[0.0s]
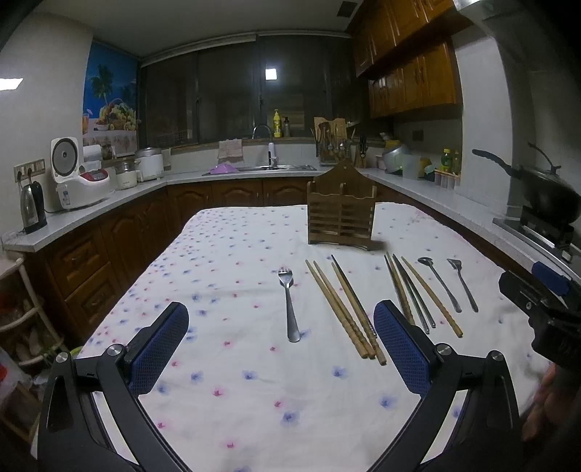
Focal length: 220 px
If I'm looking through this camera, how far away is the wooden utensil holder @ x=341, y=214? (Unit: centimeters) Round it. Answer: 46 centimeters.
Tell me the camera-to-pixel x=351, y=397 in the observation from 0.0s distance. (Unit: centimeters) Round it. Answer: 17 centimeters.
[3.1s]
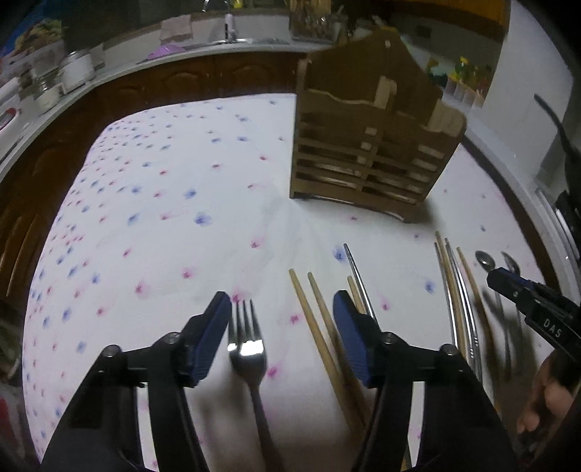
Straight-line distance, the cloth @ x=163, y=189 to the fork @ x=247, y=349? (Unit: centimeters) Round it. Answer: 19 centimeters.
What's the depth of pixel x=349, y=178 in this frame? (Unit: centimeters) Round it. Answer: 20 centimeters.
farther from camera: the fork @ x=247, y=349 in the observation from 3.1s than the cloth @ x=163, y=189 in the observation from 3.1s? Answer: No.
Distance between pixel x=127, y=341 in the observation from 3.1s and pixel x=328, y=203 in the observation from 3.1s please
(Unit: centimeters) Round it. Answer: 23 centimeters.
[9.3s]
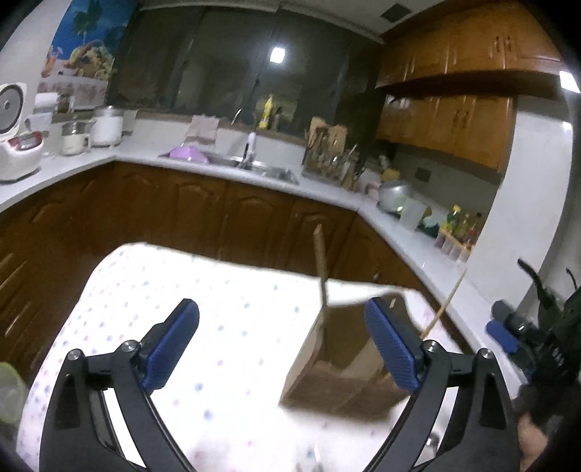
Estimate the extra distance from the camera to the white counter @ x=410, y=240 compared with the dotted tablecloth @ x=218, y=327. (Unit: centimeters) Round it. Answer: 57 centimeters.
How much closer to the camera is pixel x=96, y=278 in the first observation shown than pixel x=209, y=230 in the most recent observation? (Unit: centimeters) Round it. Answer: 43 centimeters.
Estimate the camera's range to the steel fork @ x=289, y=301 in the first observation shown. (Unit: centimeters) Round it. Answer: 32 centimeters.
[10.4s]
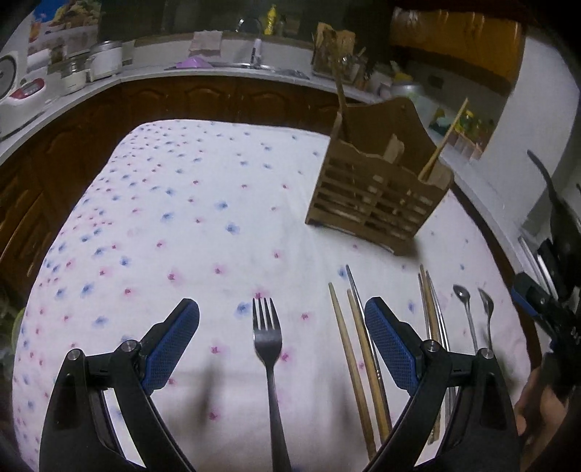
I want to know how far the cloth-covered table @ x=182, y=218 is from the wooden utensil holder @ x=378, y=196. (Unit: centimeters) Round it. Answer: 23 centimeters.
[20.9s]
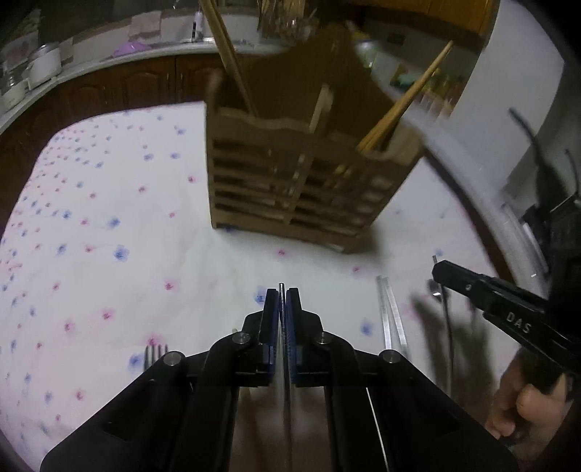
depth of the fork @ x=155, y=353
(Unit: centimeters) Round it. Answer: 13 centimeters.
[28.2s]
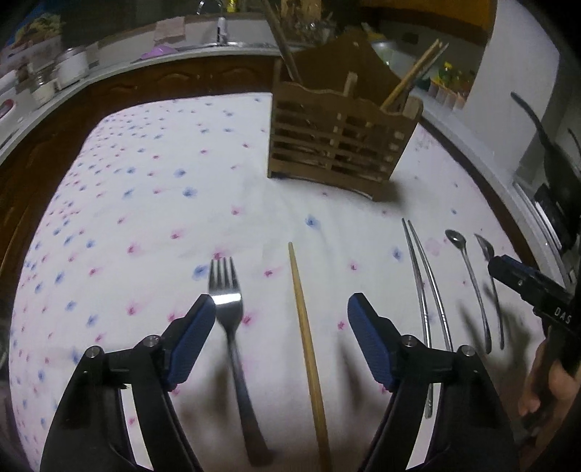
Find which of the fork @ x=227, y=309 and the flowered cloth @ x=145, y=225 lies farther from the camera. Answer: The flowered cloth.
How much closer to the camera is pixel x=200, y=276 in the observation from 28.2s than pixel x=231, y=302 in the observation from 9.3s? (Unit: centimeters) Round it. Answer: 21 centimeters.
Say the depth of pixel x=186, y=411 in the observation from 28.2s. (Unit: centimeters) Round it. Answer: 11 centimeters.
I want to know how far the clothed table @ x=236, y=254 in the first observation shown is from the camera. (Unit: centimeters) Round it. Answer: 46 centimeters.
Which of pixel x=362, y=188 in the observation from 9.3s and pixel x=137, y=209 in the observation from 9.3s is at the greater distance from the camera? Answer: Pixel x=362, y=188 in the observation from 9.3s.
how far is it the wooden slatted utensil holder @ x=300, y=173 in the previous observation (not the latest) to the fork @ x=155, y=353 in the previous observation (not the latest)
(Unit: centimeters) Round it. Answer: 17 centimeters.
